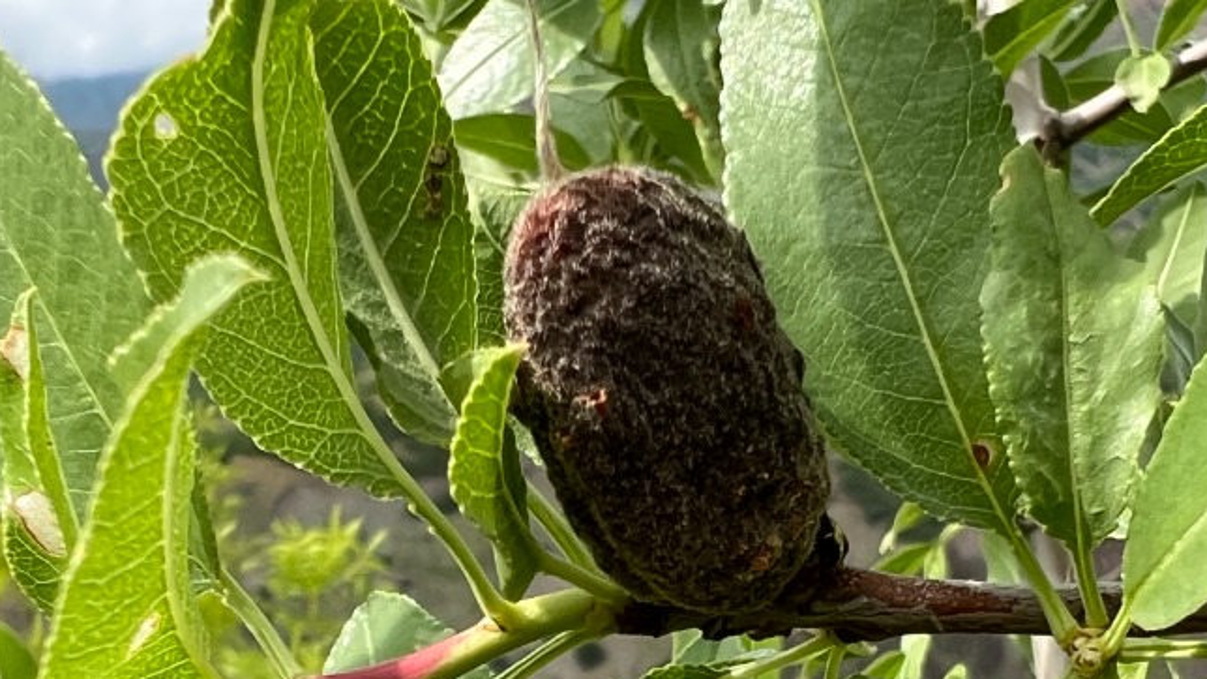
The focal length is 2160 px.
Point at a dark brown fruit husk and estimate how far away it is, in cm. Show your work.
Position in the image: (664, 392)
Opposite edges: (578, 177), (754, 604)
Span in pixels = √((754 − 578)² + (604 − 177)²) = 462 px
Actual span ≈ 3.2 cm
Depth = focal length × actual span ÷ span in pixels = 2160 × 3.2 ÷ 462 = 15.0 cm
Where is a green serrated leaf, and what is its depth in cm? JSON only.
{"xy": [257, 190], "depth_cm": 13.7}
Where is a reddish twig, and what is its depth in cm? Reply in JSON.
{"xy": [969, 606], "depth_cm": 16.6}
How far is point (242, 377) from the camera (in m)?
0.15
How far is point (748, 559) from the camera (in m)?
0.15
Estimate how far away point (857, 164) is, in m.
0.16
